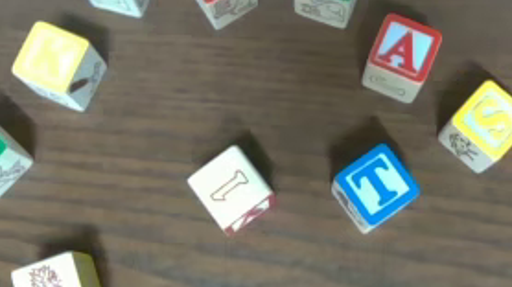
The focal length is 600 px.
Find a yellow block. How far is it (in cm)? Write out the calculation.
Pixel: (494, 118)
Endpoints: (474, 141), (511, 98)
Apparent size = √((511 - 474)² + (141 - 98)²) = 57 px
True size ≈ 2.8 cm
Depth = focal length · true size / apparent size = 600 · 2.8 / 57 = 29.5 cm
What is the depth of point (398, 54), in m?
0.29
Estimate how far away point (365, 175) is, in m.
0.28
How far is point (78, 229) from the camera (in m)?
0.32
